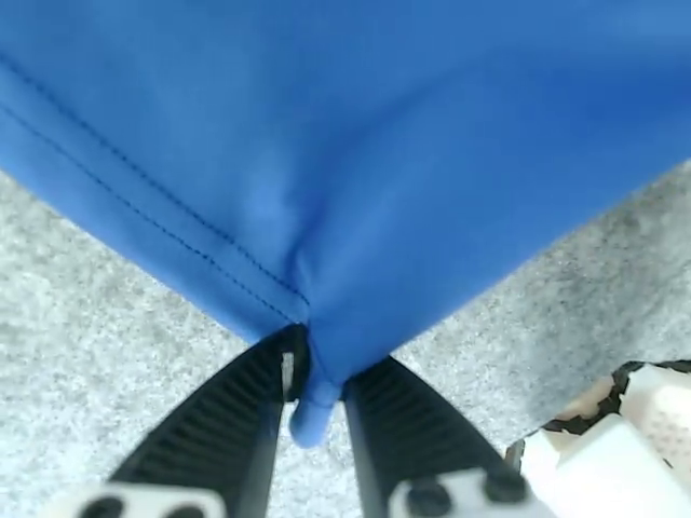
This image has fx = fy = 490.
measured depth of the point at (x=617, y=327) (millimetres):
205
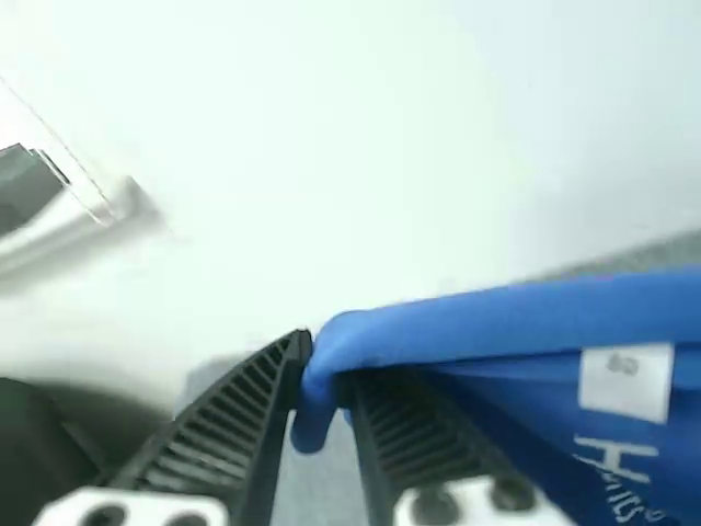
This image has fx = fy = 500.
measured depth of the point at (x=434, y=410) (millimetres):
100
